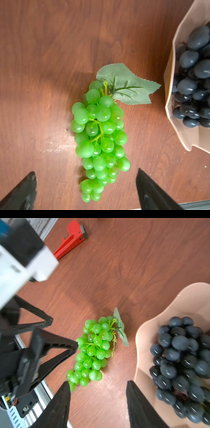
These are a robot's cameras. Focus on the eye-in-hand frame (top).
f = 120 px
Which direction, left or right, aligns the end effector with the pale peach fruit bowl at 205,143?
Options: right | left
-> right
What's the camera's distance to the pale peach fruit bowl at 205,143?
Options: 3.7 inches | 7.6 inches
-> 7.6 inches
